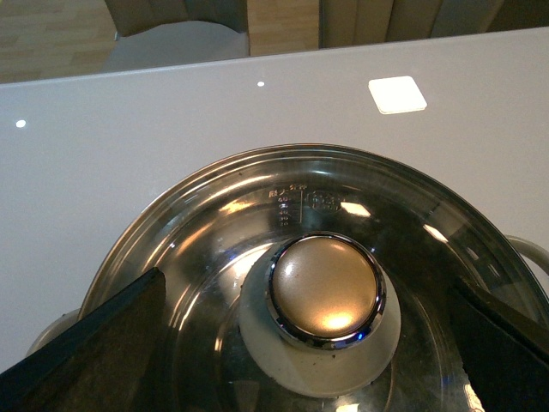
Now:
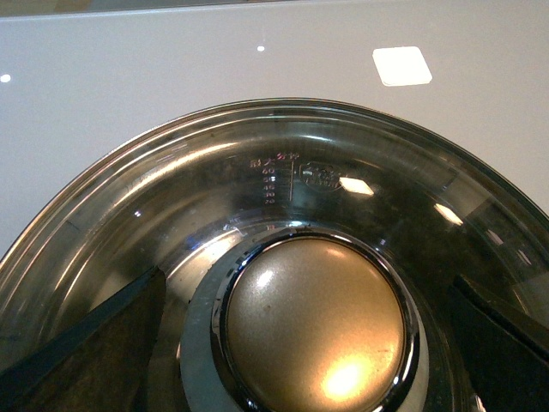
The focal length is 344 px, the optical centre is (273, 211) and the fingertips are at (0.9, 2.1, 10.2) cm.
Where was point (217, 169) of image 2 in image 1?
[244, 199]
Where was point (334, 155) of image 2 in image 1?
[333, 185]
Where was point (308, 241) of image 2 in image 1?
[319, 239]
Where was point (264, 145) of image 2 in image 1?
[279, 179]
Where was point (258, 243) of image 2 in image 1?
[287, 243]
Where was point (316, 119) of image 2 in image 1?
[319, 158]
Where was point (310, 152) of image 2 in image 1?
[315, 183]
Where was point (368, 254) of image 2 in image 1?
[357, 245]
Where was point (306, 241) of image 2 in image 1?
[318, 239]
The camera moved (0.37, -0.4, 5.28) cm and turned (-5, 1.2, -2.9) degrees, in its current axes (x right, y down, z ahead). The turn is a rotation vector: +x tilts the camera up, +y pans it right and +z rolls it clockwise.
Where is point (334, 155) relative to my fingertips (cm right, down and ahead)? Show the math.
Match in image 1: (333, 185)
Lens distortion: small
Corrected for the turn = (333, 185) rotated by (5, -1.2, 2.9) degrees = (328, 158)
Disparity in x = 328 - 334 = -6 px, too small to triangulate
Depth by eye ≈ 18.6 cm
Right of the camera = (x - centre x) × depth / focal length = (334 - 273) × 18.6 / 344 = 3.3 cm
Down from the camera = (y - centre y) × depth / focal length = (155 - 211) × 18.6 / 344 = -3.0 cm
Offset = (right, down, depth) - fingertips = (3.3, -3.0, 18.6) - (0.9, 2.1, 10.2) = (2.4, -5.1, 8.4) cm
Between the fingers? no
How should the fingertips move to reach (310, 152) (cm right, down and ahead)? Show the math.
Match in image 1: (315, 183)
Lens distortion: small
Corrected for the turn = (315, 183) rotated by (5, -1.2, 2.9) degrees = (310, 155)
Disparity in y = 155 - 152 = 3 px, too small to triangulate
Depth by eye ≈ 18.8 cm
Right of the camera = (x - centre x) × depth / focal length = (310 - 273) × 18.8 / 344 = 2.0 cm
Down from the camera = (y - centre y) × depth / focal length = (152 - 211) × 18.8 / 344 = -3.2 cm
Offset = (right, down, depth) - fingertips = (2.0, -3.2, 18.8) - (0.9, 2.1, 10.2) = (1.1, -5.3, 8.6) cm
Between the fingers? no
